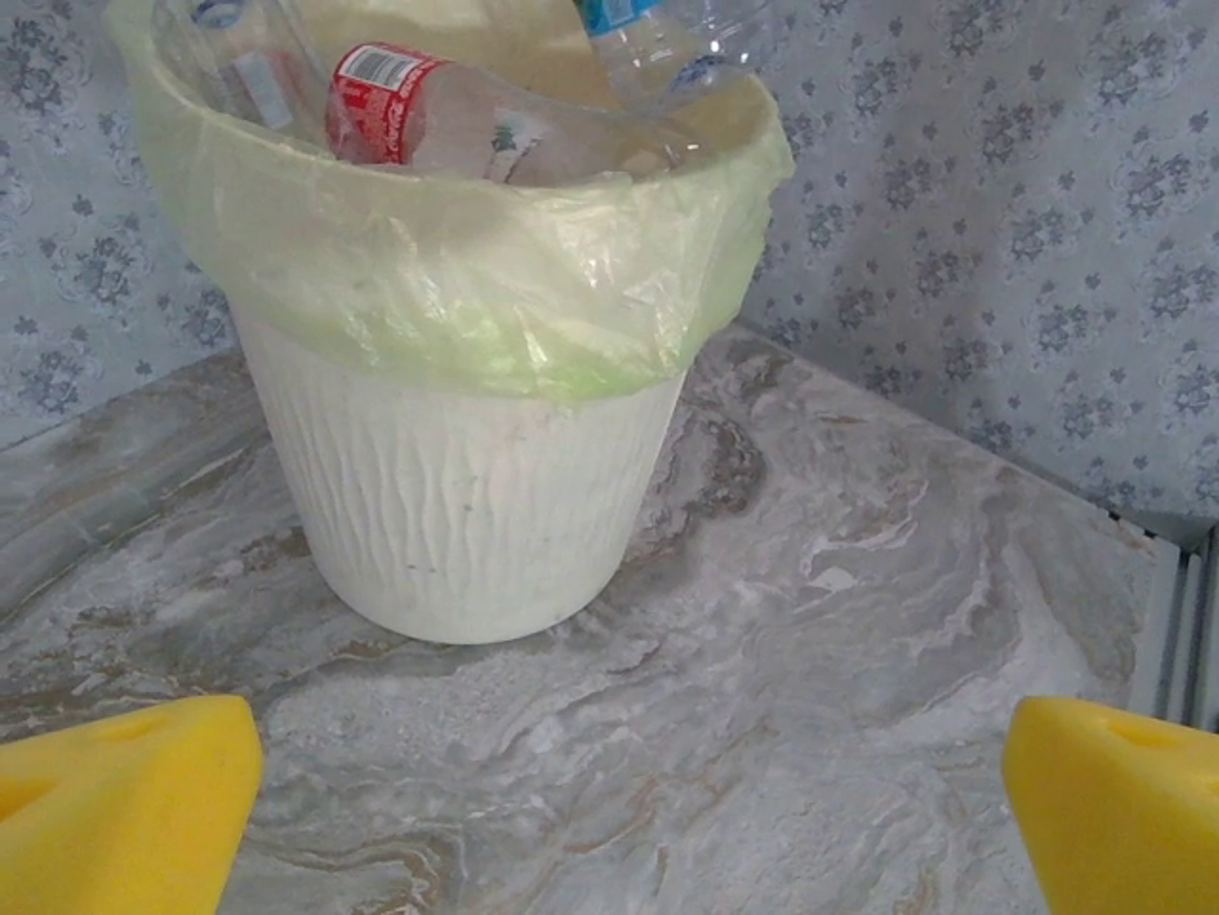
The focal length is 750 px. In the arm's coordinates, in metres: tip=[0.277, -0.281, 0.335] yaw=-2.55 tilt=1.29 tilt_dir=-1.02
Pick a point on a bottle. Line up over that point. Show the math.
Bottle: at (429, 113)
Spot straight below the gripper: below the picture
Gap right in the picture ≈ -0.082 m
Gap up in the picture ≈ 0.281 m
Picture right, in the arm's axes = (cos(yaw), sin(yaw)) = (cos(-2.55), sin(-2.55)) = (-0.830, -0.558)
Picture up, in the arm's axes = (-sin(yaw), cos(yaw)) = (0.558, -0.830)
Move = gap right × picture right + gap up × picture up = -0.082 × (-0.830, -0.558) + 0.281 × (0.558, -0.830) = (0.225, -0.187) m
New position = tip + move = (0.277, -0.281) + (0.225, -0.187) = (0.502, -0.468) m
Length of the move = √(0.225² + (-0.187)²) = 0.293 m
Lined up already (within 0.02 m)? 0.293 ≥ 0.02, so no
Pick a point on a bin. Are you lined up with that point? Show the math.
Bin: at (471, 351)
Spot straight below the gripper: below the picture
Gap right in the picture ≈ -0.047 m
Gap up in the picture ≈ 0.170 m
Picture right, in the arm's axes = (cos(yaw), sin(yaw)) = (cos(-2.55), sin(-2.55)) = (-0.830, -0.558)
Picture up, in the arm's axes = (-sin(yaw), cos(yaw)) = (0.558, -0.830)
Move = gap right × picture right + gap up × picture up = -0.047 × (-0.830, -0.558) + 0.170 × (0.558, -0.830) = (0.134, -0.115) m
New position = tip + move = (0.277, -0.281) + (0.134, -0.115) = (0.411, -0.396) m
Length of the move = √(0.134² + (-0.115)²) = 0.177 m
Lined up (within 0.02 m)? 0.177 ≥ 0.02, so no
